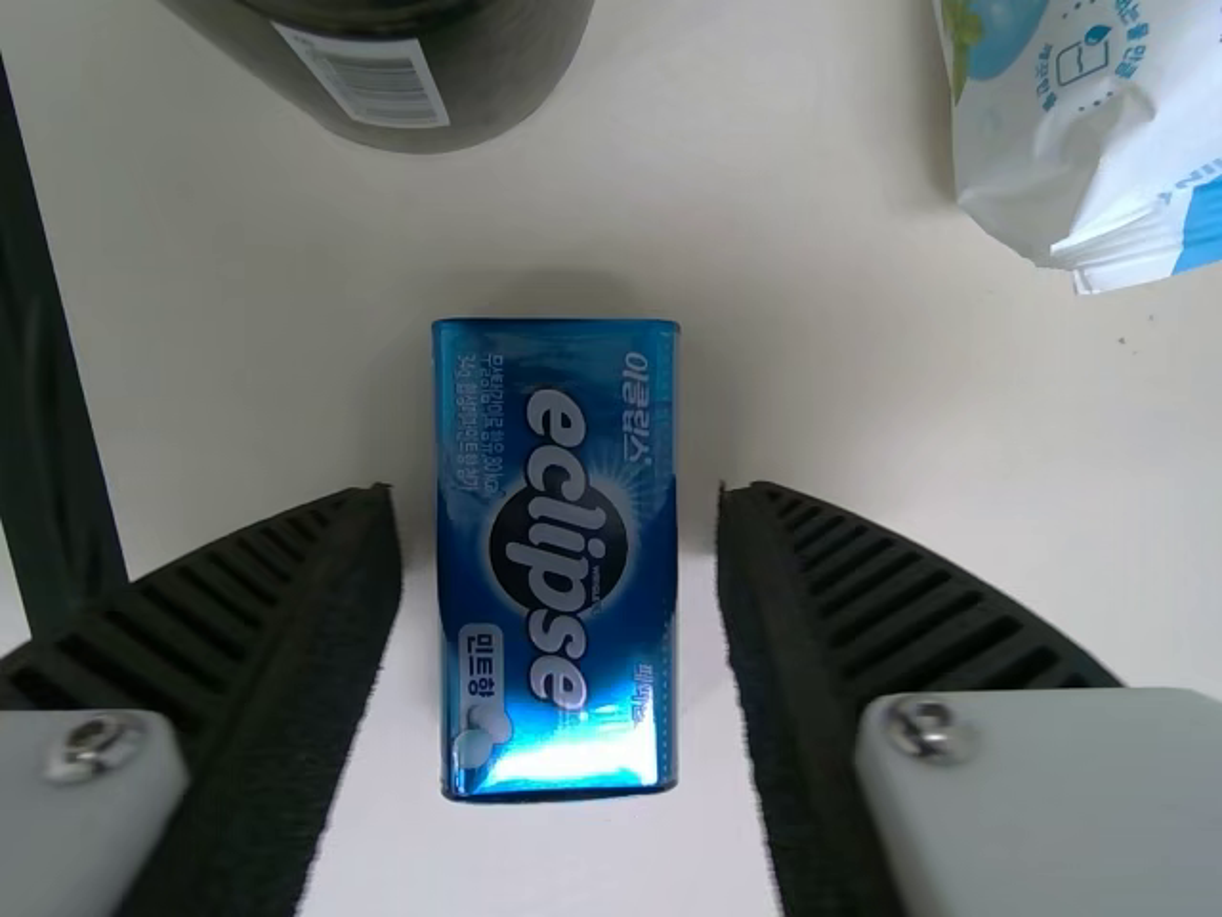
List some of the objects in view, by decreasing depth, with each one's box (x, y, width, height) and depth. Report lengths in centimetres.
blue mint tin: [433, 319, 245, 480]; 10.6 cm
white plastic packet: [934, 0, 288, 292]; 10.2 cm
dark cylindrical container: [162, 0, 432, 153]; 9.2 cm

